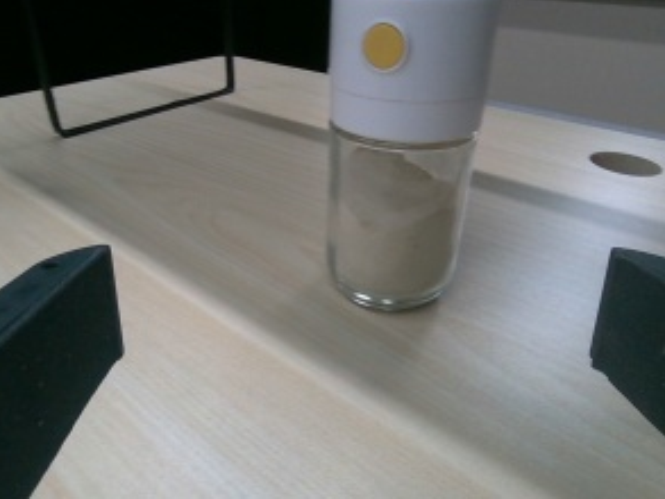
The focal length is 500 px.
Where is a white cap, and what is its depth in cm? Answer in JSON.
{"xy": [411, 28], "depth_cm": 18.0}
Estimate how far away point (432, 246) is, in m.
0.233
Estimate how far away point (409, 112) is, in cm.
19.6
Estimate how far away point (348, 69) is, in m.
0.199
